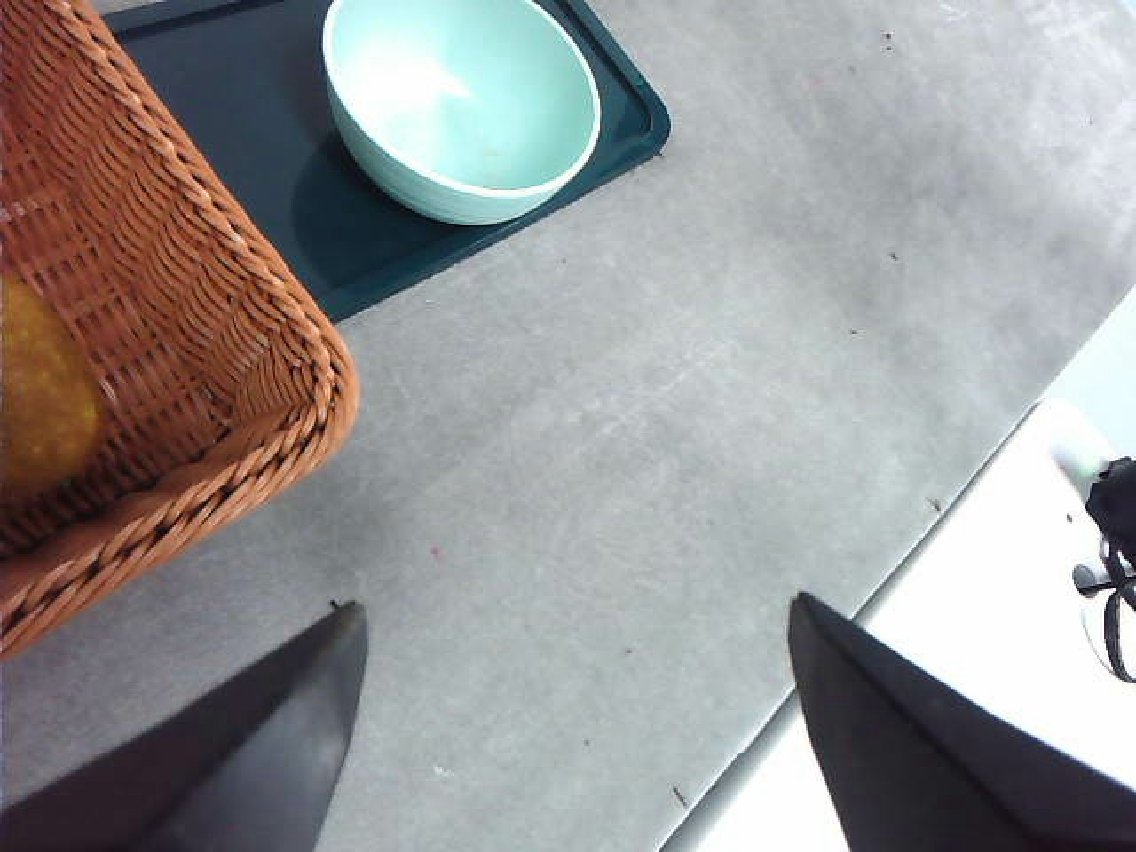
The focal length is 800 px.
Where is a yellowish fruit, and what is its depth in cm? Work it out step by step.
Location: (39, 405)
Opposite edges: (49, 307), (49, 485)
Span in pixels = 485 - 307 = 178 px
Real span: about 5.6 cm
Distance = focal length * real span / span in pixels = 800 * 5.6 / 178 = 25.2 cm
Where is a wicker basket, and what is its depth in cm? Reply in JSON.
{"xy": [178, 320], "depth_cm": 29.9}
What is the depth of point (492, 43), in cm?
38.9
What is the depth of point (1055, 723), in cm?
42.3
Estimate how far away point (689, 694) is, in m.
0.348
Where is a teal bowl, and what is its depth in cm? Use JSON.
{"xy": [465, 102], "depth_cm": 40.1}
